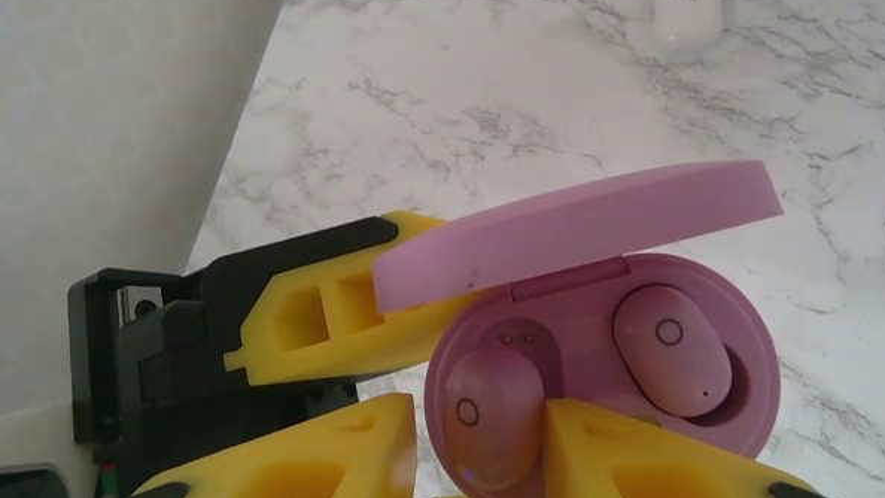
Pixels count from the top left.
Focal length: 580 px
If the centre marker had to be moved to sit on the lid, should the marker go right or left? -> right
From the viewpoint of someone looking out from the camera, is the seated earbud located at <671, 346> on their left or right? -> right
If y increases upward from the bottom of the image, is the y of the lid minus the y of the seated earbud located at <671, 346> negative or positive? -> positive
